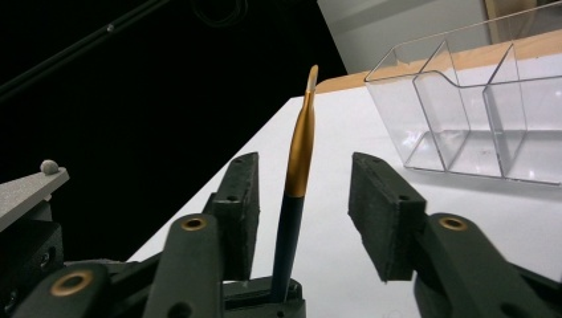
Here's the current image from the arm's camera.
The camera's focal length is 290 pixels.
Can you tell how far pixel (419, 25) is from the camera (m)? 1.305
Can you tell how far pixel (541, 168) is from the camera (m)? 0.191
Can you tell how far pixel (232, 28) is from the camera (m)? 1.271
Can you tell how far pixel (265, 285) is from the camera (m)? 0.127
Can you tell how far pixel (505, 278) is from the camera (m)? 0.053
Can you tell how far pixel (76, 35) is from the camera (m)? 0.948
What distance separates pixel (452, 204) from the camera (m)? 0.223
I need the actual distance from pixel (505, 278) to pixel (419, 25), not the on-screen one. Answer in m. 1.525
